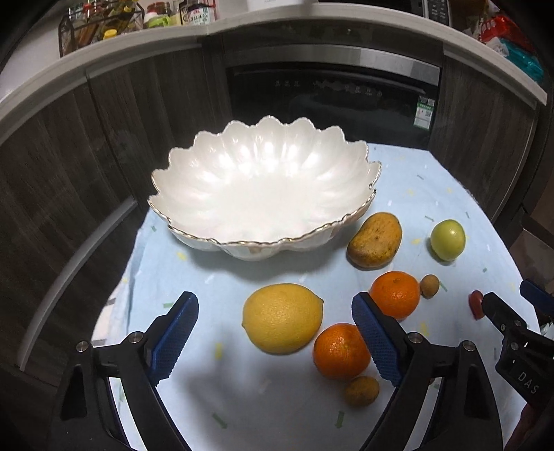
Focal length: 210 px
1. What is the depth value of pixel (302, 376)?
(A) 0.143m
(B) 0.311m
A
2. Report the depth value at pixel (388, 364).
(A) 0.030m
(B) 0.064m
B
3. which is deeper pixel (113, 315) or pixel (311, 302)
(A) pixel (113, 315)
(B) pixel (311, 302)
A
